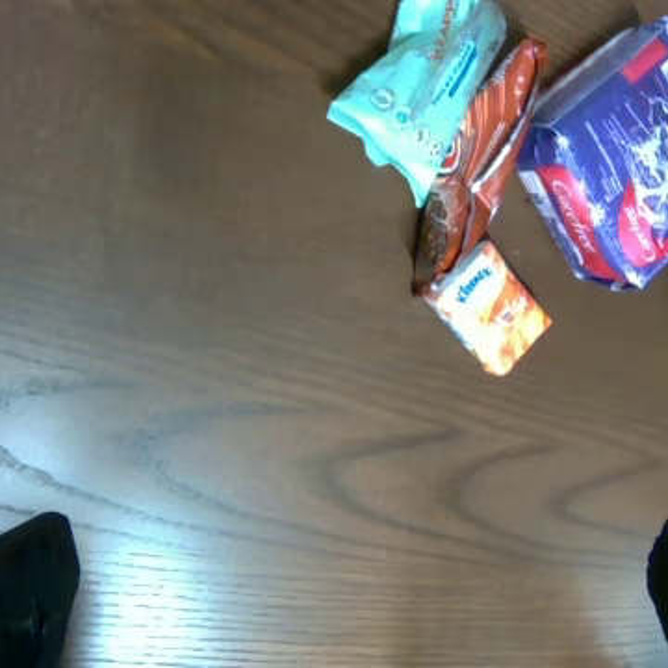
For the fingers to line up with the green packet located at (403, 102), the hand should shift 2.4 centimeters right.
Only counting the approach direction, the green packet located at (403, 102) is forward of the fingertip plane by 28.3 centimeters.
